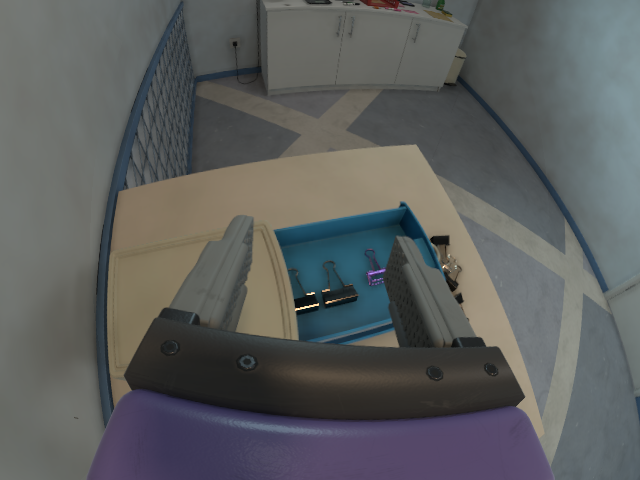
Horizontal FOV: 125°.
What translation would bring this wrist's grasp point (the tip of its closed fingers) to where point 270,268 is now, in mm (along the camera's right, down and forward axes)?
(-55, 26, 162)

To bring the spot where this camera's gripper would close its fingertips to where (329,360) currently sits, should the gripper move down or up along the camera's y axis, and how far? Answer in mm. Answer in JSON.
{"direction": "down", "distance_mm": 22}

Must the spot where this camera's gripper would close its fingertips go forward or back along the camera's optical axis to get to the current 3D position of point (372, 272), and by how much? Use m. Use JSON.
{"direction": "forward", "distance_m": 0.224}

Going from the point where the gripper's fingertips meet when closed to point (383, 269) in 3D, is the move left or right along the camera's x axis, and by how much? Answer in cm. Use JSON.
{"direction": "right", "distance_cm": 8.3}

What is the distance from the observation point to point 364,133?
6.207ft

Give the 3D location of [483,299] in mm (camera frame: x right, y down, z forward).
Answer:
(344, 125, 542)

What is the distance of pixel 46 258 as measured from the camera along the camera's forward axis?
32.0 cm

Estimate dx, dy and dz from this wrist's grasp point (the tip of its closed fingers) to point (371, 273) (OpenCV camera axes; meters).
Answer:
(0.066, 0.039, 0.223)

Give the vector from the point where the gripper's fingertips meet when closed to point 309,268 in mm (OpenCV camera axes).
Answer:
(-15, 32, 226)

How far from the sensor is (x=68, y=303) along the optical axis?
1.180 feet

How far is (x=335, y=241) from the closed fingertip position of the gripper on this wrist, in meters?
0.25

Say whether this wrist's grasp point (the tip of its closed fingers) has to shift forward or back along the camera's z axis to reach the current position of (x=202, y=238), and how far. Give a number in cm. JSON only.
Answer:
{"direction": "forward", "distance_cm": 17.2}

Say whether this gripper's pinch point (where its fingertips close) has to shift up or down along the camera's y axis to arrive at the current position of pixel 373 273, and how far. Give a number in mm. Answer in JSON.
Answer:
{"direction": "down", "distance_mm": 39}

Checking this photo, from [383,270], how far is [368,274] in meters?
0.02

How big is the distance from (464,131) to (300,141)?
1.35 m

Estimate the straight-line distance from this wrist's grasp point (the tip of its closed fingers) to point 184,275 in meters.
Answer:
0.21

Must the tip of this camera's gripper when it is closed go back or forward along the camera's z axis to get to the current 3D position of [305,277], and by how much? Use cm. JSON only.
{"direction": "forward", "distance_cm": 22.0}

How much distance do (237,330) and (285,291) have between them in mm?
65

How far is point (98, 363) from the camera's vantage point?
1.303 feet

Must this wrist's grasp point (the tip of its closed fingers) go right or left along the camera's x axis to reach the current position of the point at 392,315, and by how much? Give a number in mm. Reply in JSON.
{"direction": "right", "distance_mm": 32}
